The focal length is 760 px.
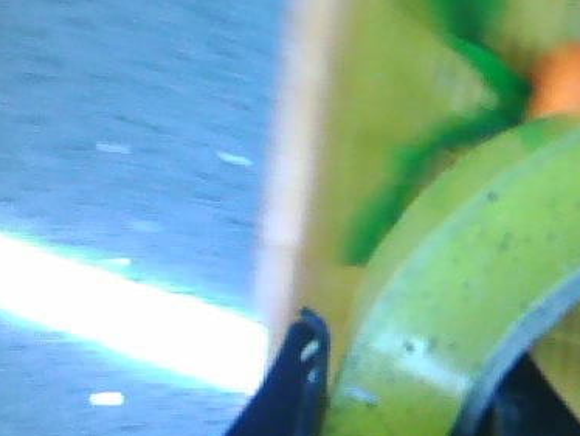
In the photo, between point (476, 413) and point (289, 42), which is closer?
point (476, 413)

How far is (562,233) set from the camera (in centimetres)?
8.1

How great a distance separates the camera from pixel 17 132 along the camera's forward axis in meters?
0.257

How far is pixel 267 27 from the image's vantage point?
0.796ft

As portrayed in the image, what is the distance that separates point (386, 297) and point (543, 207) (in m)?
0.020

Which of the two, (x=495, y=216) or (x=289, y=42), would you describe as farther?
(x=289, y=42)

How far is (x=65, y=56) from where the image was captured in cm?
25.4

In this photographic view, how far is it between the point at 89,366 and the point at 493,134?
5.84 inches

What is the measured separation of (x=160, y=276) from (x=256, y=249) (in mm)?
32

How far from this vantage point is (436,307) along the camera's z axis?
3.32 inches

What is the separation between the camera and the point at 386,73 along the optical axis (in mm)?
233

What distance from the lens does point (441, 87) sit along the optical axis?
0.747 ft

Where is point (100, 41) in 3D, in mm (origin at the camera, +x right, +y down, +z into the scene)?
(-61, -57, 252)

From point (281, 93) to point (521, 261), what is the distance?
0.555ft

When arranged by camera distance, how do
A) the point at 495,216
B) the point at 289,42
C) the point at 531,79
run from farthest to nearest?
the point at 289,42 > the point at 531,79 > the point at 495,216

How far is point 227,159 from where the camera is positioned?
247mm

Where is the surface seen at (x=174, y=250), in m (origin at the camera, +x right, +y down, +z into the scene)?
(-0.037, 0.010, 0.252)

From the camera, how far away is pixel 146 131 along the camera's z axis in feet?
0.824

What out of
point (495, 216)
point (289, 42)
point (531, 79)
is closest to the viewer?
point (495, 216)

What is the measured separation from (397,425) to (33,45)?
21.0 cm

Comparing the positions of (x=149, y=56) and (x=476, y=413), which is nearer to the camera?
(x=476, y=413)

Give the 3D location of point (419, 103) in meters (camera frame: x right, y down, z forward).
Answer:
(0.040, -0.036, 0.231)

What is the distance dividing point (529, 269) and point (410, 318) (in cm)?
1.4
